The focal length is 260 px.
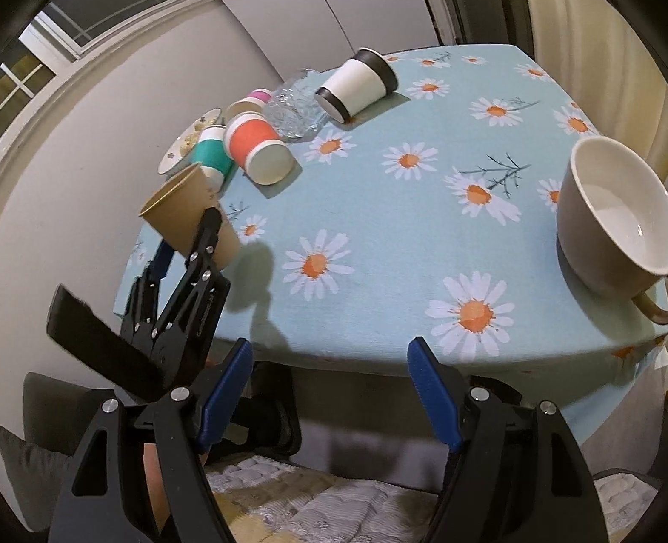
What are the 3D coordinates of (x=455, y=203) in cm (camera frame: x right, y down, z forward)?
(9.8, -5.5, 19.0)

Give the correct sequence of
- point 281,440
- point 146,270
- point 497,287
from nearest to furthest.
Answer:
point 497,287 → point 146,270 → point 281,440

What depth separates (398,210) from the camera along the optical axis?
0.209m

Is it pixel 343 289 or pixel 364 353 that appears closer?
pixel 364 353

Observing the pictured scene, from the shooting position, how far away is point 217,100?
0.945 meters

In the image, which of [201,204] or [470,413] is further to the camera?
[201,204]

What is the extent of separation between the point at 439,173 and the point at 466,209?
0.150 feet

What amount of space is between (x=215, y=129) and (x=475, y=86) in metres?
0.372

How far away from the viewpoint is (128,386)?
0.350 feet

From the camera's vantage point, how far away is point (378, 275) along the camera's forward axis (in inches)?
7.61

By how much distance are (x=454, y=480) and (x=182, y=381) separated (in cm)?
14.6

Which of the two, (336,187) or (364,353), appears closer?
(364,353)

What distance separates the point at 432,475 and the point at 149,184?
45.40 inches

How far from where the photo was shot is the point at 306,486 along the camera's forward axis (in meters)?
0.313

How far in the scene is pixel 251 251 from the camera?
0.862 ft

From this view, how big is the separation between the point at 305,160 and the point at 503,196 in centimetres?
22.0

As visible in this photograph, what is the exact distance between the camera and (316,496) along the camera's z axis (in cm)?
28.2

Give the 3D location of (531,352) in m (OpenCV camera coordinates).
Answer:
(0.125, 0.050, 0.124)

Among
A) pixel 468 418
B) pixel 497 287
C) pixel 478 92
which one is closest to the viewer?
pixel 468 418

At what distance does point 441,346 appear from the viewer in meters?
0.153

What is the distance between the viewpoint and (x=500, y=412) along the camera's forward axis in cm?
6.1

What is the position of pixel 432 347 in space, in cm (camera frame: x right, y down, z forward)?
(6.3, 4.9, 15.6)

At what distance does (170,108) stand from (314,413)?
1.165 m
